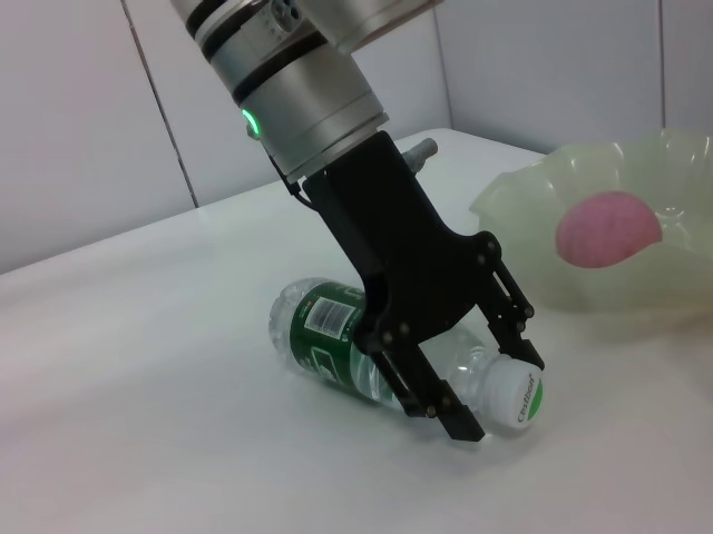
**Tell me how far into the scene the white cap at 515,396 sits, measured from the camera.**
323 mm

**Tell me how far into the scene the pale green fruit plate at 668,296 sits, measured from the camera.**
407 mm

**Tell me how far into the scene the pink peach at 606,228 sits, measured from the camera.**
425 mm

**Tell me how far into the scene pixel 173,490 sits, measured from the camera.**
373 mm

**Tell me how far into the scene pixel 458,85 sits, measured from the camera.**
888 mm

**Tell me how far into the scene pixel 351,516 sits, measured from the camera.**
328 mm

